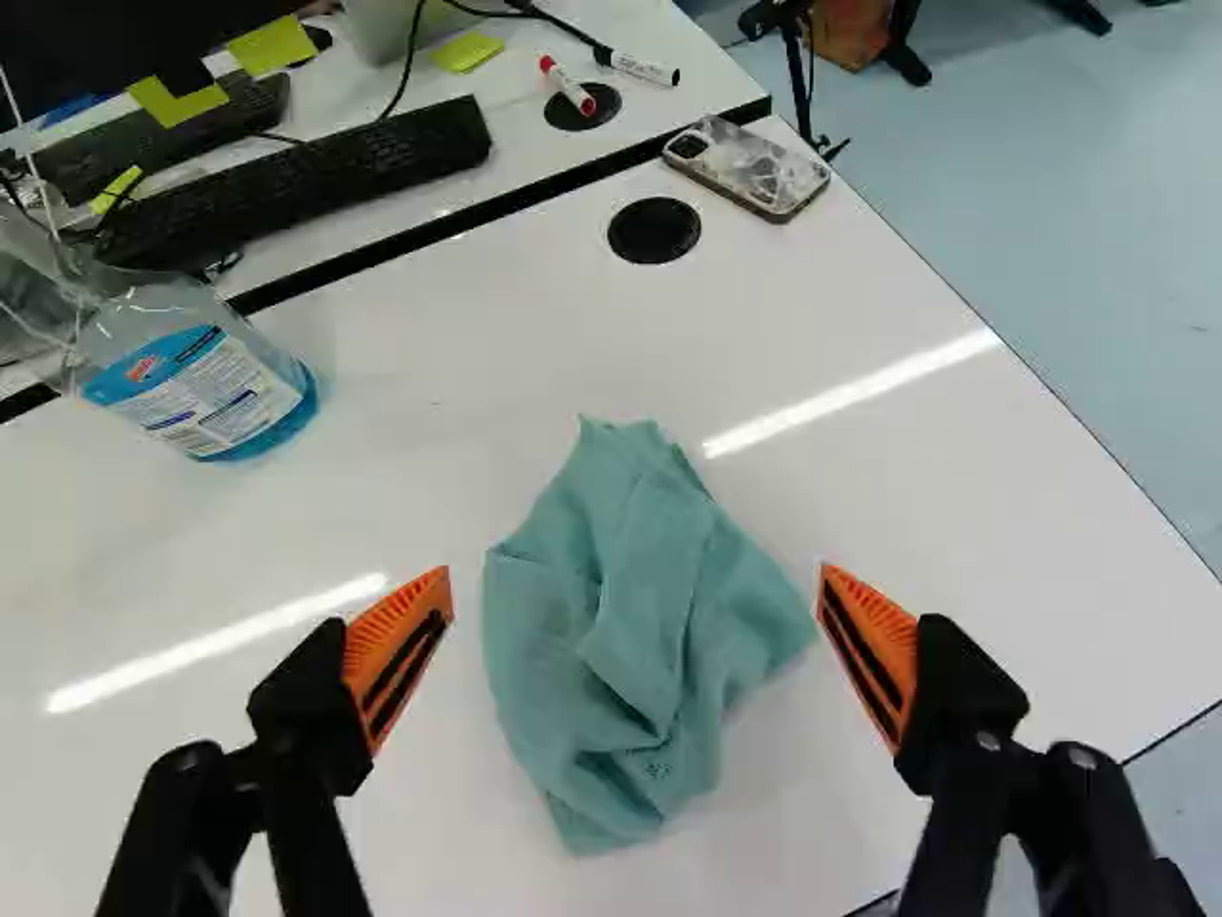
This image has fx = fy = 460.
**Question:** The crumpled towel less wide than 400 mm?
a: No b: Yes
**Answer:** b

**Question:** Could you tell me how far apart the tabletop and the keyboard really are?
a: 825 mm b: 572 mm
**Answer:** b

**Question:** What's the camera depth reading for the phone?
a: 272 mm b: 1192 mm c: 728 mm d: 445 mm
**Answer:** d

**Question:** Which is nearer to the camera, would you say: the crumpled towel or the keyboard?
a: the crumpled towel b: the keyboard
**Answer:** a

